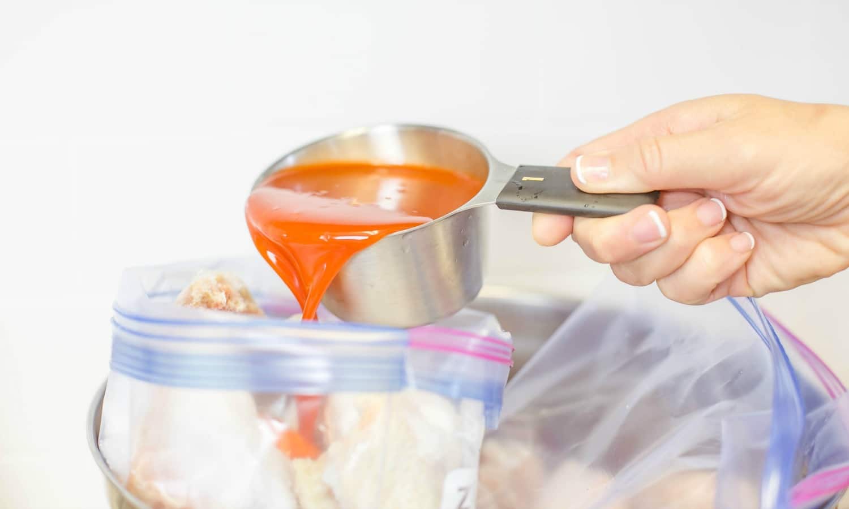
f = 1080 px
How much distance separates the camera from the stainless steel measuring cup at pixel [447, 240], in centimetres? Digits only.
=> 38.7
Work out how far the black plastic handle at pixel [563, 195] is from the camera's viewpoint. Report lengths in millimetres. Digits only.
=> 367
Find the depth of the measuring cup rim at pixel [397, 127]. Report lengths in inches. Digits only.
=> 17.2
